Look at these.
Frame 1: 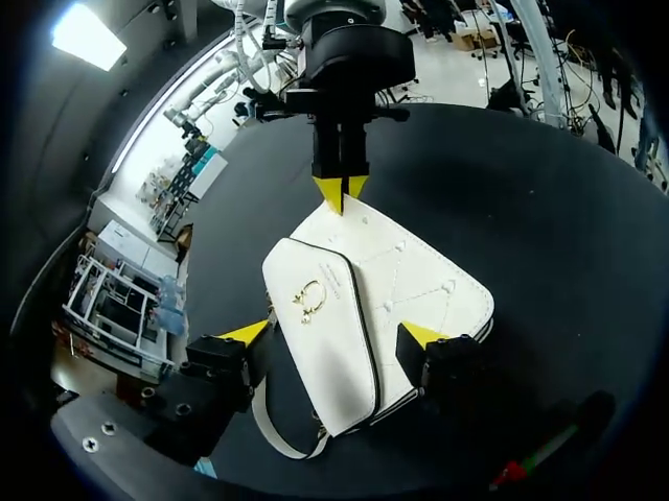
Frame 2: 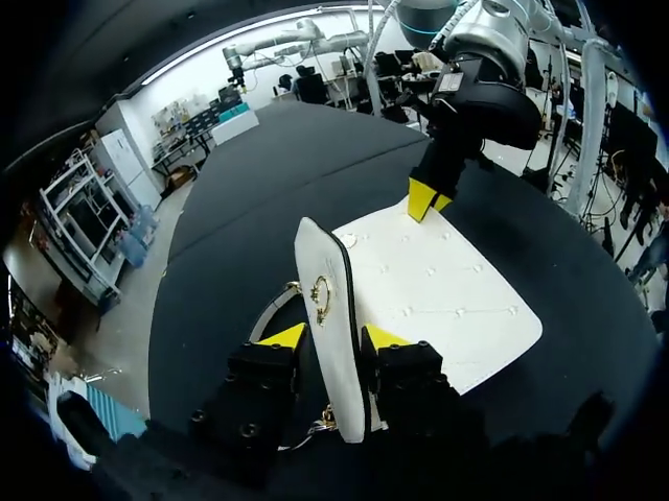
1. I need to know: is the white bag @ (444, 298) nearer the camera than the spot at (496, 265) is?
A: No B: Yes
B
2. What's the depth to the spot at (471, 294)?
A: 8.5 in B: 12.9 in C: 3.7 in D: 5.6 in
D
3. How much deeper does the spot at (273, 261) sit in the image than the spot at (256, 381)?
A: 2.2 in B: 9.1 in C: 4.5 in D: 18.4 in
B
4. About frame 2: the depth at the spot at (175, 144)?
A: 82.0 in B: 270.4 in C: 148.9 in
C
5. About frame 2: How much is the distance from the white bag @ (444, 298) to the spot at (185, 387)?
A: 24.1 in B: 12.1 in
B
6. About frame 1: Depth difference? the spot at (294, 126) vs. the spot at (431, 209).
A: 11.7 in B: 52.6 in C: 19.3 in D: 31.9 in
C
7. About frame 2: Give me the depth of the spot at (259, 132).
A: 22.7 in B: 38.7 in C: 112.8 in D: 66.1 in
B
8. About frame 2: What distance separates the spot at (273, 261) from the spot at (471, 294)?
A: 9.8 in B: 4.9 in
A
